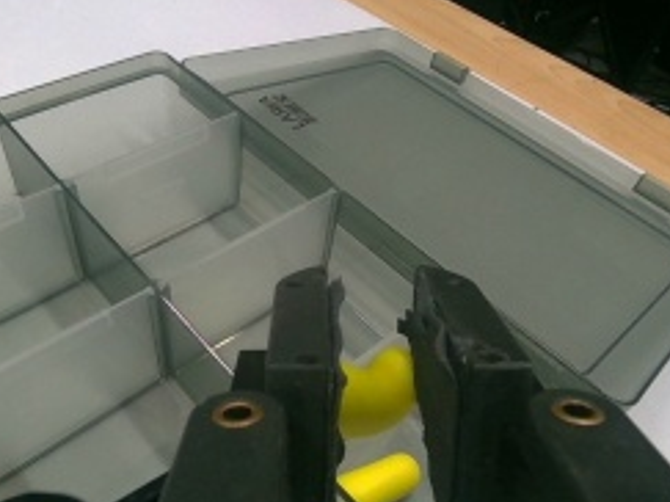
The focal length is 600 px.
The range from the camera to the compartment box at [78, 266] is 19.2 centimeters.
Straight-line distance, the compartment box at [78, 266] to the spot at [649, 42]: 148.7 centimeters.
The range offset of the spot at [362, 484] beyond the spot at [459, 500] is 7.3 centimeters.
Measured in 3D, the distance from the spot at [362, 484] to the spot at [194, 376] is 5.2 centimeters.
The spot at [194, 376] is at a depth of 15.8 centimeters.
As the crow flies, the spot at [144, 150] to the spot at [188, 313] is 5.5 centimeters.
